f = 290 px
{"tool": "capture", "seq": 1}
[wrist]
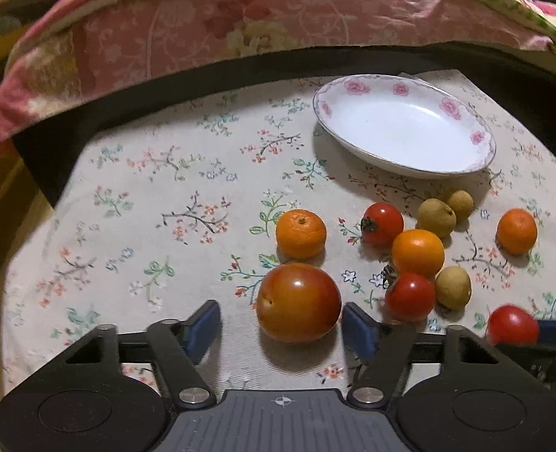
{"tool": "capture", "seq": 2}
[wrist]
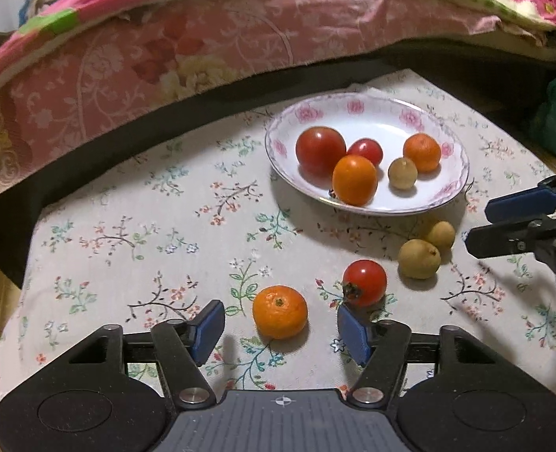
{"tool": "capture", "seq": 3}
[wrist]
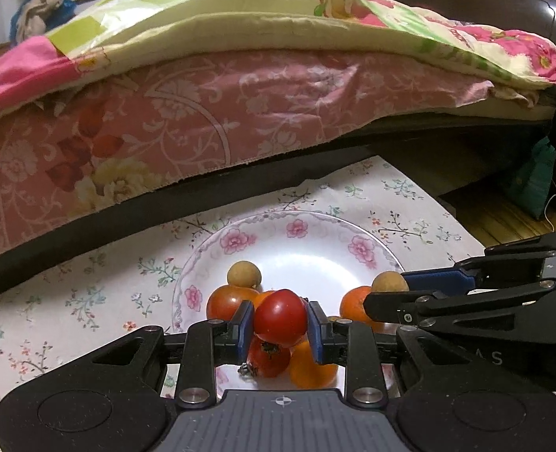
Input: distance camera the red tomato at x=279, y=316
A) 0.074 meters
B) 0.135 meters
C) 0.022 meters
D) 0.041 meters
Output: B
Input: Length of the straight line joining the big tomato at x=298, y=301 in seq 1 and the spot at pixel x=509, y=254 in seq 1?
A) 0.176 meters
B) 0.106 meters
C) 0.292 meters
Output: A
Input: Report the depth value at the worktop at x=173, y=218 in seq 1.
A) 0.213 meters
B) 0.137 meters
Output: A
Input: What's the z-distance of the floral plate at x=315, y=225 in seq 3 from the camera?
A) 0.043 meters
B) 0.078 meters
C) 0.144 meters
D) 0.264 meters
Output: D
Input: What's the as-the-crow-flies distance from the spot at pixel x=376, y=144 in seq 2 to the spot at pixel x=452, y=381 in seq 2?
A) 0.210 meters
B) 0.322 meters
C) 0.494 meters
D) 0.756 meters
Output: A
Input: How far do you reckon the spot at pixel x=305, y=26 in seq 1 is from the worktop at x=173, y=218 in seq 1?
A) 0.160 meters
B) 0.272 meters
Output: B
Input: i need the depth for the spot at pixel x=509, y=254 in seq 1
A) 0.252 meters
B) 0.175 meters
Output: B
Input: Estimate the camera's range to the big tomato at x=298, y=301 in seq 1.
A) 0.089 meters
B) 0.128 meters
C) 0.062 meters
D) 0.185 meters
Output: B
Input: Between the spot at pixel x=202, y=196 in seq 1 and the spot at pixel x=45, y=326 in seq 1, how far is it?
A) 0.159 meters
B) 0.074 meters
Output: A
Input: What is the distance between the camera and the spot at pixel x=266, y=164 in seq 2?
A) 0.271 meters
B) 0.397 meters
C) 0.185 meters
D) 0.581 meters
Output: A
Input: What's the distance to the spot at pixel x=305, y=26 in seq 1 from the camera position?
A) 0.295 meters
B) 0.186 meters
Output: A
